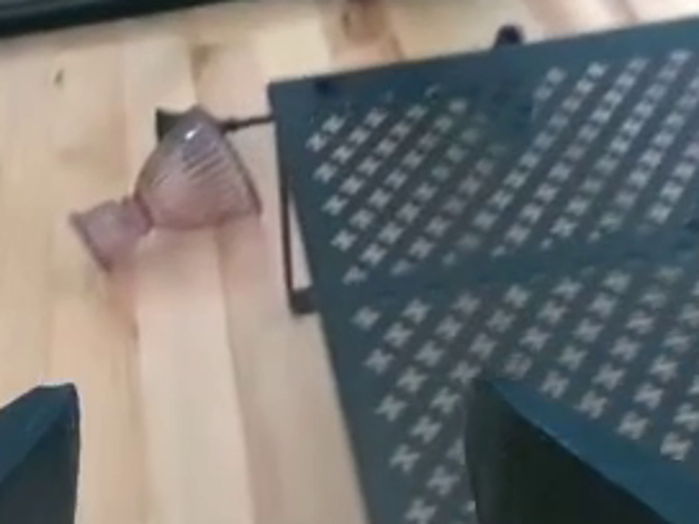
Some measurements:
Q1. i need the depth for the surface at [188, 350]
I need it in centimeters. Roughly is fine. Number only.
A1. 42

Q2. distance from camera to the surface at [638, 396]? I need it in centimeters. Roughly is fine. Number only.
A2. 26

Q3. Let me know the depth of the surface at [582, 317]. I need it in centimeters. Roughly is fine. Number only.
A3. 27

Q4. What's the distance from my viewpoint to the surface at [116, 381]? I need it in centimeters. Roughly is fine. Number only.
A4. 41

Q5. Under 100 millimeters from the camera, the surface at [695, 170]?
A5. No

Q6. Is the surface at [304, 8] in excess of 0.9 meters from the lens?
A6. No

